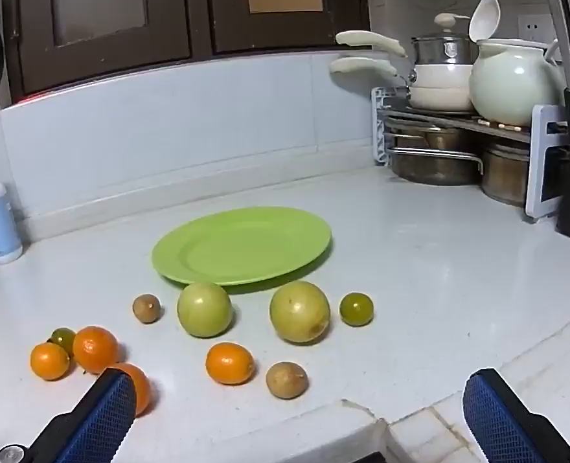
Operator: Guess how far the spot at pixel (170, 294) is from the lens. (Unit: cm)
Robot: 41.7 centimetres
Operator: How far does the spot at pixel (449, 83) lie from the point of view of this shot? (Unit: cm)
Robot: 61.8 centimetres
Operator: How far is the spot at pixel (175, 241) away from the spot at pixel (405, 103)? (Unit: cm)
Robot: 53.1 centimetres
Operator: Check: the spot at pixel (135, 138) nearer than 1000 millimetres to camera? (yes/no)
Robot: yes
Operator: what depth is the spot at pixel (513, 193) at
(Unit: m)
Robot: 0.565 metres
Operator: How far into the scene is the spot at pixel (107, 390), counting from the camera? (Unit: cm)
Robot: 9.0 centimetres
